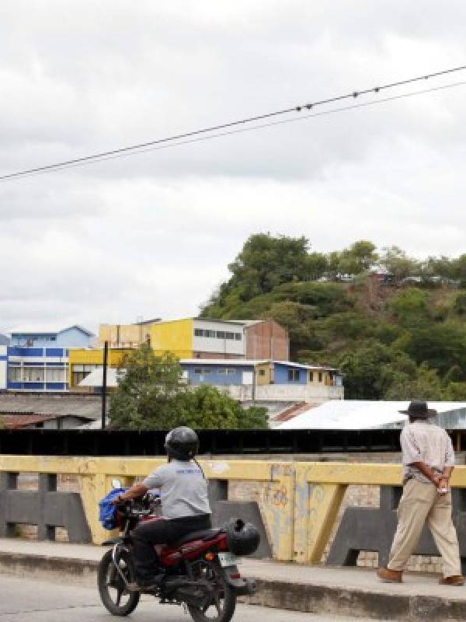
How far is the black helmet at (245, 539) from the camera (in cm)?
1038.3
